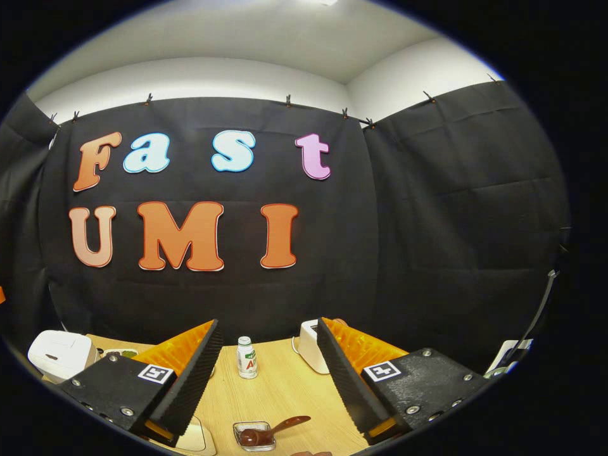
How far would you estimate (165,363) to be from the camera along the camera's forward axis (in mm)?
65

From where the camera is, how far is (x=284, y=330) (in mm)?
861

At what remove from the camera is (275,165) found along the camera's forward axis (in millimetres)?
882

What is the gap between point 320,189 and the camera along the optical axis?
3.197 ft

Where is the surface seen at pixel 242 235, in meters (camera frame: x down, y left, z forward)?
(0.037, 0.248, 0.803)

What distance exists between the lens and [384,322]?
915 millimetres

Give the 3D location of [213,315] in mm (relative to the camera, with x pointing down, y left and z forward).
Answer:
(424, 370, 728)

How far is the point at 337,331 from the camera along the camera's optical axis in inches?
5.00

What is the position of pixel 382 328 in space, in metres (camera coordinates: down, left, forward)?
(0.594, -0.452, 0.914)

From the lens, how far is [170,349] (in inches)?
3.13

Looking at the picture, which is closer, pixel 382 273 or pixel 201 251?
pixel 201 251

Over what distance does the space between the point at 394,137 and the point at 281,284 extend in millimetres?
1090

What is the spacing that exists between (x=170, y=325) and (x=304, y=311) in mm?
630

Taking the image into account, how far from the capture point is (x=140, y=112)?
60.0 centimetres

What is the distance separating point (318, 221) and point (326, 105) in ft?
3.825

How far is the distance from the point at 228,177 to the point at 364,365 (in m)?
0.853

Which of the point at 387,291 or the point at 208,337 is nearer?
the point at 208,337

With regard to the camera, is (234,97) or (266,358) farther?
(234,97)

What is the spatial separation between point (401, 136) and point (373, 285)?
0.964m

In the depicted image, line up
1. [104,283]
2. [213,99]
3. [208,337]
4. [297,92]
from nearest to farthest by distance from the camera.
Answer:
1. [208,337]
2. [104,283]
3. [213,99]
4. [297,92]

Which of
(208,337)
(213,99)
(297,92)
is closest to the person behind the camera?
(208,337)

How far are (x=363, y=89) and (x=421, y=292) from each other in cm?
197.4

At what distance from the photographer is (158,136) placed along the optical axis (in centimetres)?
65.6
